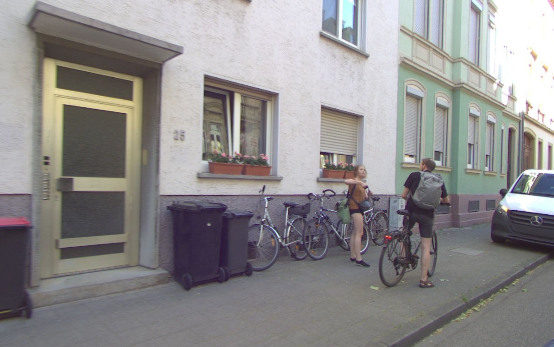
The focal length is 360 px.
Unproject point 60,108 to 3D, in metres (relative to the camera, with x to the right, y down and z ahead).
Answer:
(-2.59, -0.75, 4.13)

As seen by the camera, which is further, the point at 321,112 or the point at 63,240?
the point at 321,112

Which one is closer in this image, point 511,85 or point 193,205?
point 193,205

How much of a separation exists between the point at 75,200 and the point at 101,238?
0.55 m

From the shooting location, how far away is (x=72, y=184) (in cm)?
421

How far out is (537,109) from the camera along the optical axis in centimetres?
2020

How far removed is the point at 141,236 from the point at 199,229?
0.97 m

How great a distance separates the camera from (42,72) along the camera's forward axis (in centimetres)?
375

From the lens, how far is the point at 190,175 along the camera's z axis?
5124 millimetres

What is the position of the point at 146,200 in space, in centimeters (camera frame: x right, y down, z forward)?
(-176, 35, 474)

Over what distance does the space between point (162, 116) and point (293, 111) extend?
271 centimetres

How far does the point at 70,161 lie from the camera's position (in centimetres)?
418

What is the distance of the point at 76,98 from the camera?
425cm

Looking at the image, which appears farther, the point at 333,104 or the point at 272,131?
the point at 333,104

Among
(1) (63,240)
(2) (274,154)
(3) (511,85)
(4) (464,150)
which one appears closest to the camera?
(1) (63,240)

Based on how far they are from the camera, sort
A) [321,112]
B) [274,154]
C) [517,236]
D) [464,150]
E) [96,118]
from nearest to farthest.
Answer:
[96,118] → [274,154] → [321,112] → [517,236] → [464,150]

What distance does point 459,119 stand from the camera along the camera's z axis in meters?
12.2

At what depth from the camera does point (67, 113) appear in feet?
13.5

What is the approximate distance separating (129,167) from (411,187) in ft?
13.1

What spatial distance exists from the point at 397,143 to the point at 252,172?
198 inches

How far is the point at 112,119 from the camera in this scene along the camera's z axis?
15.0 feet

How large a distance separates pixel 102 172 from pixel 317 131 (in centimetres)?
415

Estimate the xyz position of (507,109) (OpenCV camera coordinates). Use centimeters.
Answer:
(944, -253, 1603)
